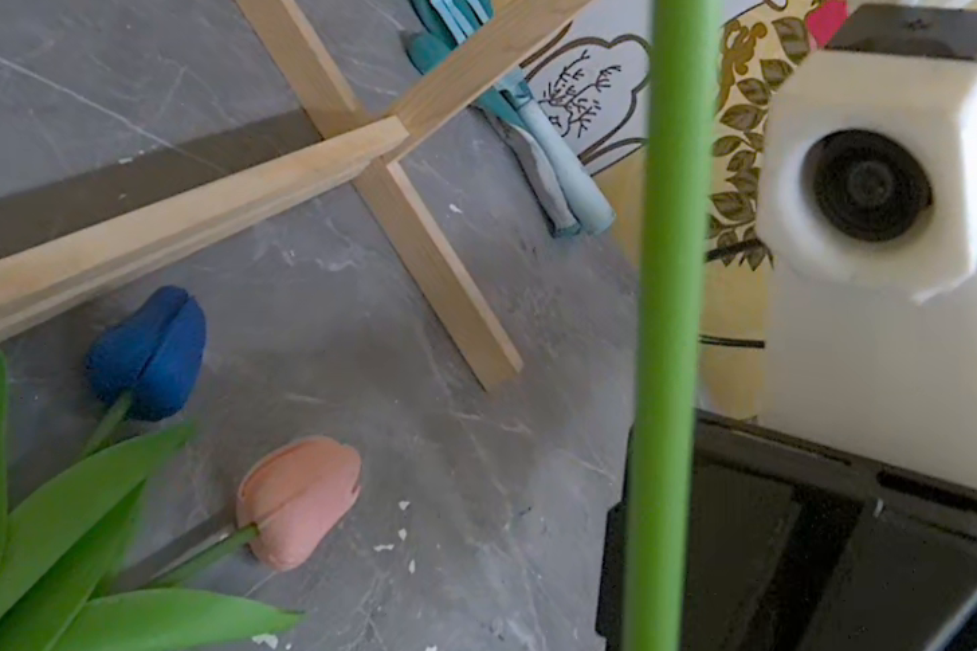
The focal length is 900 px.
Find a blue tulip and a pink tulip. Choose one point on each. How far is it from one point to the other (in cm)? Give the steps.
Blue tulip: at (152, 353), depth ~ 29.5 cm
Pink tulip: at (299, 498), depth ~ 32.0 cm
Difference in the image plane ~ 6.5 cm
Depth difference = 32.0 - 29.5 = 2.5 cm
Straight-line distance = sqrt(difference in the image plane**2 + depth difference**2) = sqrt(6.5**2 + 2.5**2) = 7.0 cm
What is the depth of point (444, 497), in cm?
42.5
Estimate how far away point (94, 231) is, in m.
0.29
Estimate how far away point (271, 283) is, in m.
0.40
